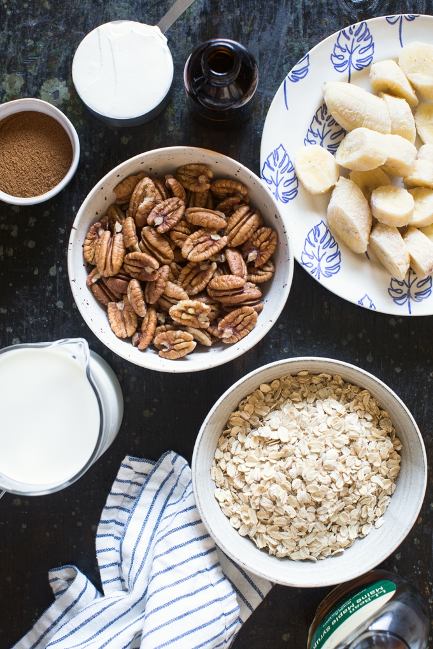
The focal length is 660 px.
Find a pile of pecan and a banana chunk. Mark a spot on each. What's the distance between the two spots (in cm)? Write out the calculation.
Pile of pecan: at (180, 261), depth ≈ 48.3 cm
Banana chunk: at (350, 216), depth ≈ 48.2 cm
Difference in the image plane ≈ 12.8 cm
Depth difference = 48.3 − 48.2 = 0.1 cm
Straight-line distance = √(difference in the image plane² + depth difference²) = √(12.8² + 0.1²) = 12.8 cm
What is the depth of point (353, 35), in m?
0.495
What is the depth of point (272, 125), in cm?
49.5
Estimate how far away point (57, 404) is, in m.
0.472
